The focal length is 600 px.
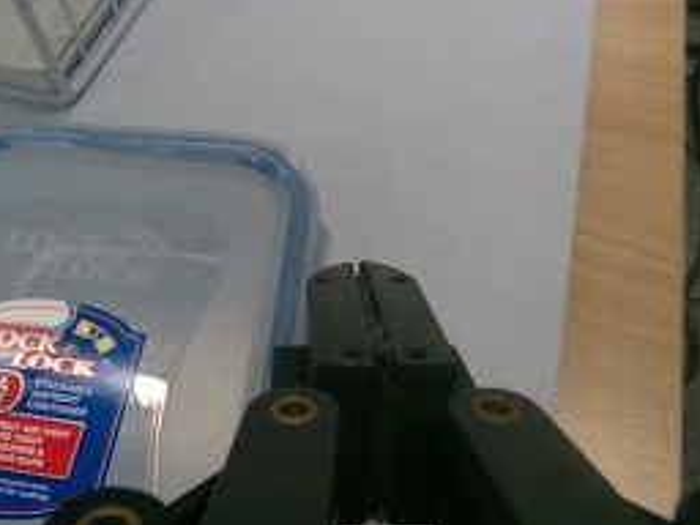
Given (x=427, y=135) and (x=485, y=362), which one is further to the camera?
(x=427, y=135)

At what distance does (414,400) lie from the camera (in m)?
0.078

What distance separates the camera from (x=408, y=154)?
0.204 meters

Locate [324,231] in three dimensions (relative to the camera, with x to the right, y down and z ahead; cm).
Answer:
(-0.9, -1.0, 18.7)

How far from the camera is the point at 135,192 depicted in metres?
0.190

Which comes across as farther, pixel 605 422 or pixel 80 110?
pixel 80 110

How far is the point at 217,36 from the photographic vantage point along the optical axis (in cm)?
22.8

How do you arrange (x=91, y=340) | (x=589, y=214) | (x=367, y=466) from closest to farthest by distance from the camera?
(x=367, y=466), (x=91, y=340), (x=589, y=214)

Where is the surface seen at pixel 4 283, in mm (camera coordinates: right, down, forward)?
(-105, 6, 172)

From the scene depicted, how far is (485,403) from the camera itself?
7.4 centimetres

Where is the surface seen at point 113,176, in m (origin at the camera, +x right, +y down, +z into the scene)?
(-0.080, -0.029, 0.195)

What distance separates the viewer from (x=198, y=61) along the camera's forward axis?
0.221 meters

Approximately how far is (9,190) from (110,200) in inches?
1.43

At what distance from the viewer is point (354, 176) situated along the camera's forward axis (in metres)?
0.198

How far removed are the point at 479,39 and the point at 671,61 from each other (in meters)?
0.077

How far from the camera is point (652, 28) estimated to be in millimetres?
251

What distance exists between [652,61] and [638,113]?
3.0cm

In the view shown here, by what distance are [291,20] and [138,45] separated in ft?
0.197

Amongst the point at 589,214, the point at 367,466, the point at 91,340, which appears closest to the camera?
the point at 367,466

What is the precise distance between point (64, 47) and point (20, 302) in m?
0.093

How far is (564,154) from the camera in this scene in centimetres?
20.6

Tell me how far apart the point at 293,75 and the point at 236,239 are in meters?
0.073

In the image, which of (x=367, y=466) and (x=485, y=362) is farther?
(x=485, y=362)
